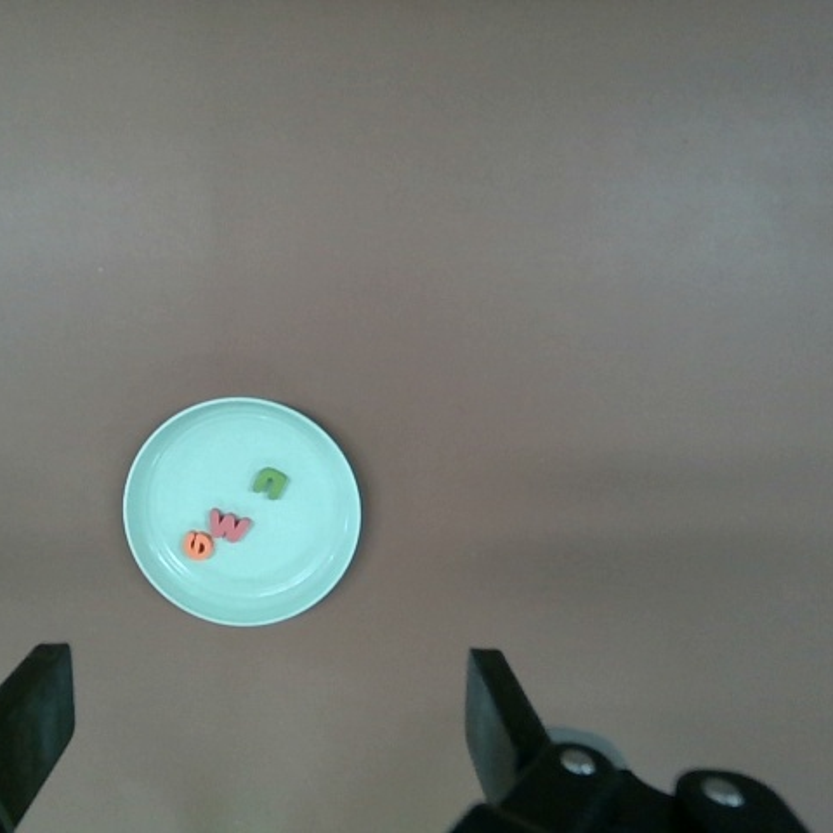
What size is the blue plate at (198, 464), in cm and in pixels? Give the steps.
Real size ~ 19.8 cm
Edge pixels: (124, 511), (360, 511)
Size in the image = 360 - 124 = 236 px
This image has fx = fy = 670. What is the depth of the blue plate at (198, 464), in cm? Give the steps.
Distance = focal length * real size / size in the image = 670 * 19.8 / 236 = 56.2 cm
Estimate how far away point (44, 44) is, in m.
0.53
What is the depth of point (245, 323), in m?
0.56
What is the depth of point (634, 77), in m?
0.52
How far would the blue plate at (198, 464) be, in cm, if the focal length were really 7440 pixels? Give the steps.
Distance = focal length * real size / size in the image = 7440 * 19.8 / 236 = 624.2 cm
